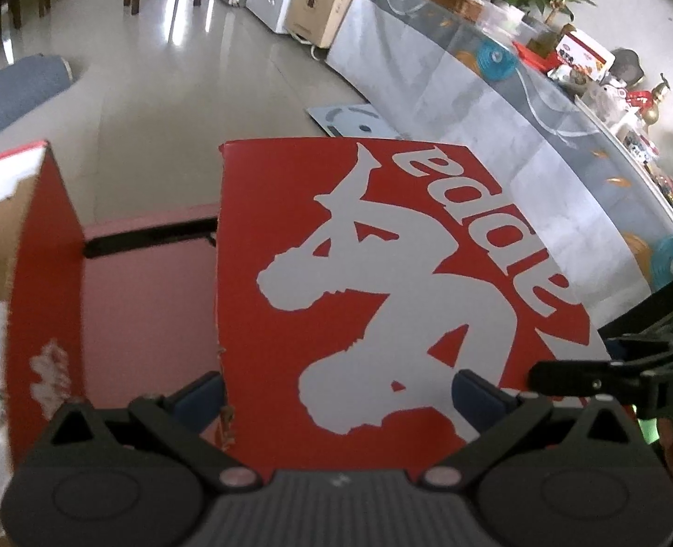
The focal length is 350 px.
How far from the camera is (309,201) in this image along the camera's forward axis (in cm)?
21.5

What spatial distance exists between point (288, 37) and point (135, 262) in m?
1.416

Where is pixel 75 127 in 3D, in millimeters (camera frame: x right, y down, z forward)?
(-702, -407, 672)

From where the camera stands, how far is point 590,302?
0.586 m

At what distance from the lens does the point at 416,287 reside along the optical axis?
182 millimetres

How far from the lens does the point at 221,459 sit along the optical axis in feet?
0.203

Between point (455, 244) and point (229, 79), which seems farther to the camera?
point (229, 79)

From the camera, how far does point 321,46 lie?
42.11 inches

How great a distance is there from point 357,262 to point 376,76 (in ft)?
3.305

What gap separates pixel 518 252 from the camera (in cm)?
21.5

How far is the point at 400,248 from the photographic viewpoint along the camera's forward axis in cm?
19.9

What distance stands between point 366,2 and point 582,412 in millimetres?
1247

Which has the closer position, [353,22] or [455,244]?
[455,244]

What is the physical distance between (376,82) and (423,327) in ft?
3.407

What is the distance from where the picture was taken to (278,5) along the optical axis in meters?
1.141

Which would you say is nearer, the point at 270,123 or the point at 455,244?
the point at 455,244

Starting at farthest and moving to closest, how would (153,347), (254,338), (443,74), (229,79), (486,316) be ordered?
(229,79) → (443,74) → (153,347) → (486,316) → (254,338)

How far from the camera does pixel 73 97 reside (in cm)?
73.5

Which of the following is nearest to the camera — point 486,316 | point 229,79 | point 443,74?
point 486,316

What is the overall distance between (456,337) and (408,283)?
39mm

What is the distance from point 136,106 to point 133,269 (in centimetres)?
78.1

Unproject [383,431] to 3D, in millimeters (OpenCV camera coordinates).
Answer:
(19, 66, 132)

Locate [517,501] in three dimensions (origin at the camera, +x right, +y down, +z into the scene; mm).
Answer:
(32, 40, 45)
